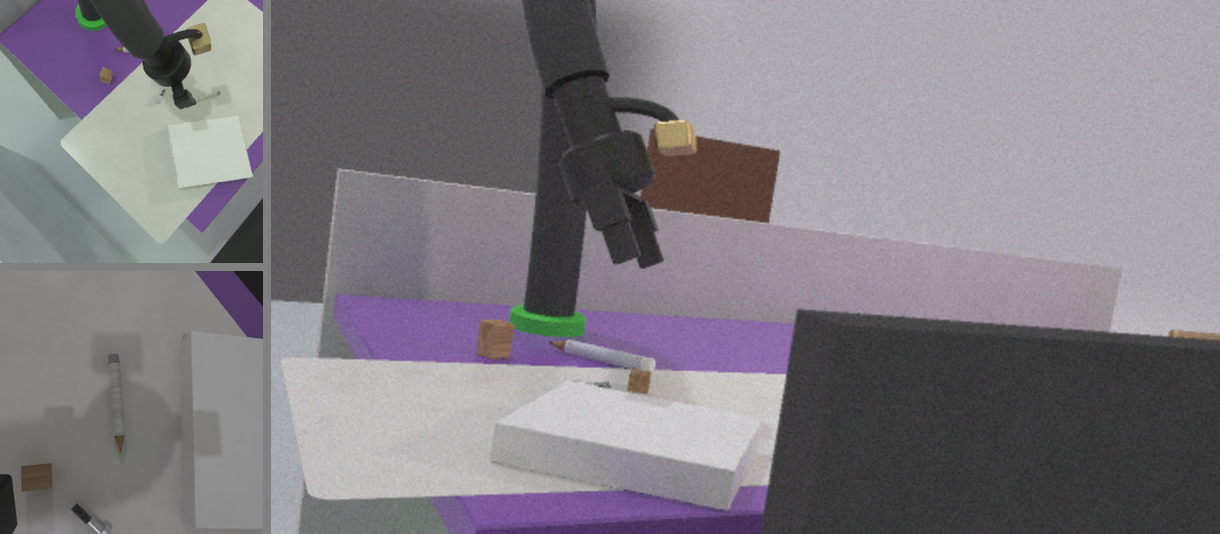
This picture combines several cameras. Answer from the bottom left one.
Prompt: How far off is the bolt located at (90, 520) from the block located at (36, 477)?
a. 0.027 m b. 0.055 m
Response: b. 0.055 m

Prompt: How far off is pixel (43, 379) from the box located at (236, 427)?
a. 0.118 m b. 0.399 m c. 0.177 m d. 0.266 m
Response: c. 0.177 m

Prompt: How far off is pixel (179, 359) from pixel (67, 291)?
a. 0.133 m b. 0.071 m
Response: a. 0.133 m

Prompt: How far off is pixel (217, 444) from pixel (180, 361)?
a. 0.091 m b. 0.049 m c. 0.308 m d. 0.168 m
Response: a. 0.091 m

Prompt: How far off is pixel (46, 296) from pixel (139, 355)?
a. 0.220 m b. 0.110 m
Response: b. 0.110 m

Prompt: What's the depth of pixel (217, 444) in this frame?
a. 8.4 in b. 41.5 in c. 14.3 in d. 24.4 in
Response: a. 8.4 in

